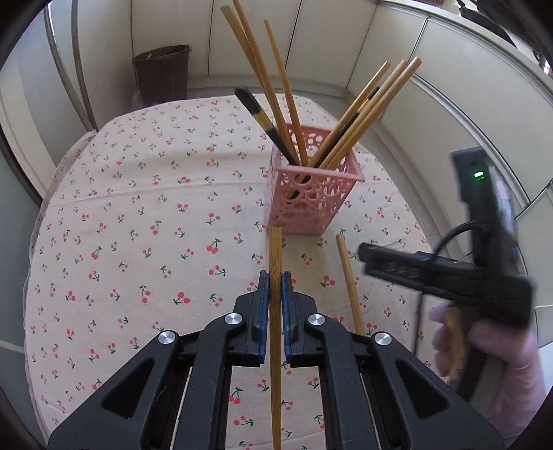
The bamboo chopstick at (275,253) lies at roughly 0.130 metres from the camera.
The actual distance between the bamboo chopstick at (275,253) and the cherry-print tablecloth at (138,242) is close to 0.175 metres.
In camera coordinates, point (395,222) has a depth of 0.289 metres.
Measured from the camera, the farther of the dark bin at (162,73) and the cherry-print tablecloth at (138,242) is the dark bin.
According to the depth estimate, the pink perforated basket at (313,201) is 0.196 metres from the camera.
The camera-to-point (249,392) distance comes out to 0.150 metres.
